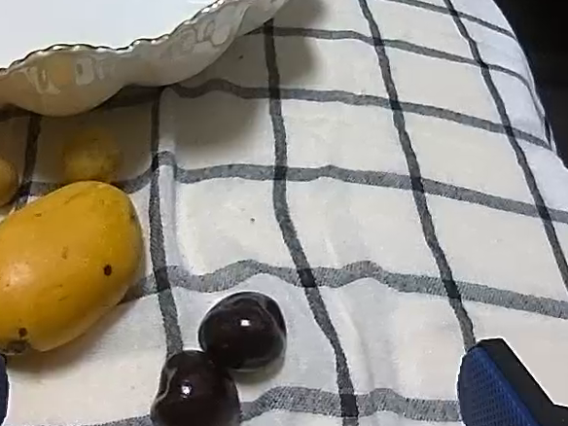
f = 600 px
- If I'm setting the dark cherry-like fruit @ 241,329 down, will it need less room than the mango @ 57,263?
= yes
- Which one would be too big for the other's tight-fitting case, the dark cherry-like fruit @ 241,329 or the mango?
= the mango
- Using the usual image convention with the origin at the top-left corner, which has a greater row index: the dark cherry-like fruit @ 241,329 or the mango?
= the dark cherry-like fruit
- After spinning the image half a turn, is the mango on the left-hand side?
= no
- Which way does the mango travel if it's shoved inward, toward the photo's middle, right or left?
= right
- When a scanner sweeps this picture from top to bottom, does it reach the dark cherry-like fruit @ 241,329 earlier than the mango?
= no
